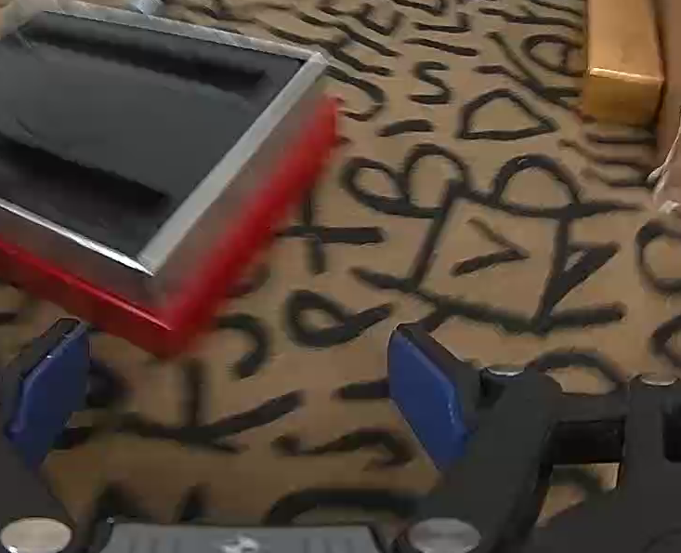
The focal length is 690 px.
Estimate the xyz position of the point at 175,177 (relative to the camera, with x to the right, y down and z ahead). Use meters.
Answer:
(-0.042, -0.025, 0.174)

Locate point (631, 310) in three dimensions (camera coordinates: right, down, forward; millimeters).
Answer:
(86, 12, 193)

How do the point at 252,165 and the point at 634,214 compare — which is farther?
the point at 634,214

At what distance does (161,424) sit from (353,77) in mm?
164

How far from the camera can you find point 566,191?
22.7 cm

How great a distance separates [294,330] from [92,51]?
117 millimetres

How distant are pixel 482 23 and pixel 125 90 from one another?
178 mm

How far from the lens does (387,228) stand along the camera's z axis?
0.214m

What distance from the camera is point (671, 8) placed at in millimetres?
248

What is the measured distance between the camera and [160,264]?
0.155 m

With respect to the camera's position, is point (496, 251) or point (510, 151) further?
point (510, 151)

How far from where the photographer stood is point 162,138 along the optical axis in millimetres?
184

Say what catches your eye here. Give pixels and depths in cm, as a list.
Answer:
- gold bar (622, 48): 25.8 cm

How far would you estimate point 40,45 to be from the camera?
0.716ft

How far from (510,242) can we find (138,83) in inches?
4.93

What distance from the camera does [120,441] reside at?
0.526ft

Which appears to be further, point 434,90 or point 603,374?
point 434,90

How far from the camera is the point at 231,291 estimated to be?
19.3 centimetres
